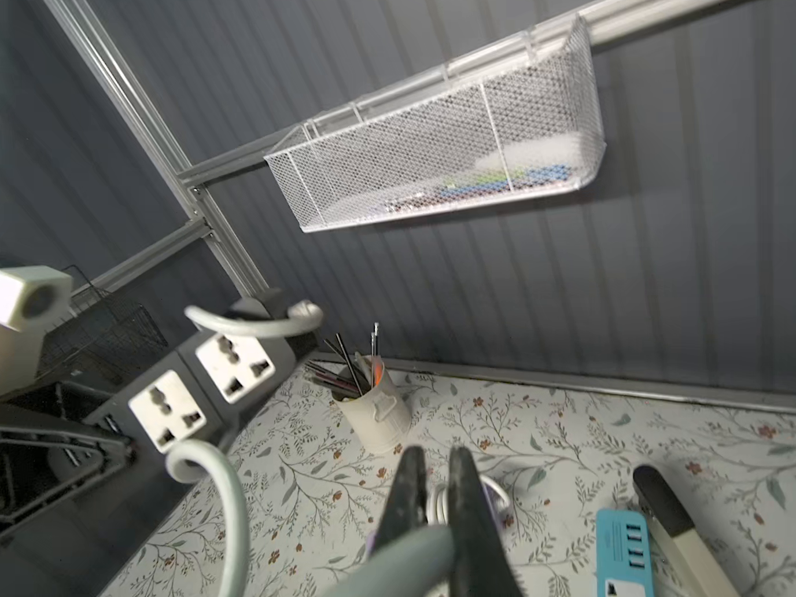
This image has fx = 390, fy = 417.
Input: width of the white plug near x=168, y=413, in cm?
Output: 3.2
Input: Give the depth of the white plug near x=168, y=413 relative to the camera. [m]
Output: 0.218
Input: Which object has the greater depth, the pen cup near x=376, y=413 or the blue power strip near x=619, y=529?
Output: pen cup
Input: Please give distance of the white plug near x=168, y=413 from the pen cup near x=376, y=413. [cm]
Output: 40.4
